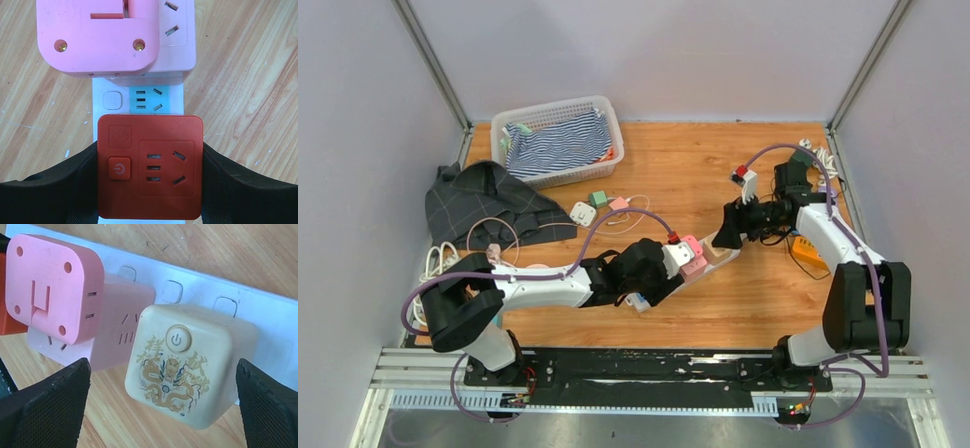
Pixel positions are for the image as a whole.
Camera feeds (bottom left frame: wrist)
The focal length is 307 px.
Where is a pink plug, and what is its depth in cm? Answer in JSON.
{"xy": [53, 291], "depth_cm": 17.0}
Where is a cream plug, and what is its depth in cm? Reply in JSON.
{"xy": [185, 366], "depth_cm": 15.8}
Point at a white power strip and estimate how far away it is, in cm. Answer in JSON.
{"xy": [274, 319], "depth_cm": 19.3}
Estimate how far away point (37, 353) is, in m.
0.335
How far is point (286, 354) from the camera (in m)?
0.192
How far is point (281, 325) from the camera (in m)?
0.191
